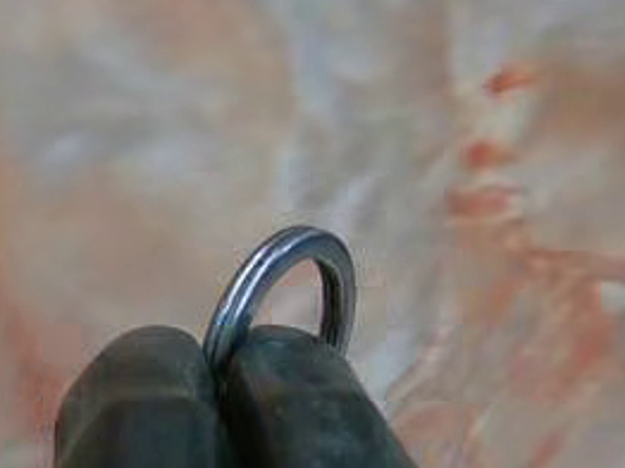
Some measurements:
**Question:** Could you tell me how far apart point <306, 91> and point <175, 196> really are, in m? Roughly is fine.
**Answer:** 0.04

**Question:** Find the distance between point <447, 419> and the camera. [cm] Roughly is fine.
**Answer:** 38

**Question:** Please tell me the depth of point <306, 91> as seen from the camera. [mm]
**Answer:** 260

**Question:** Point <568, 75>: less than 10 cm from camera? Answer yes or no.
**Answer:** No

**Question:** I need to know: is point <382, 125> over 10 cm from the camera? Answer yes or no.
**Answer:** Yes

